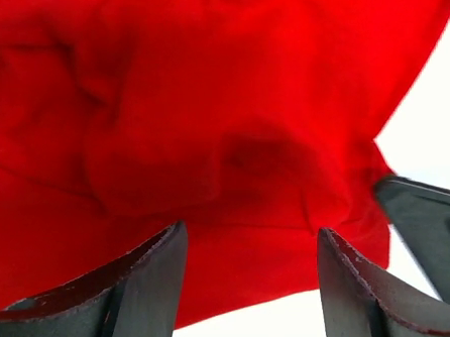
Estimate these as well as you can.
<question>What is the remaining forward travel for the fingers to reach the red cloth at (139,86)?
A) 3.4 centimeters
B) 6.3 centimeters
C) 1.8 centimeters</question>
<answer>A</answer>
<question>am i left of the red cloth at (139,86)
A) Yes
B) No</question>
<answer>B</answer>
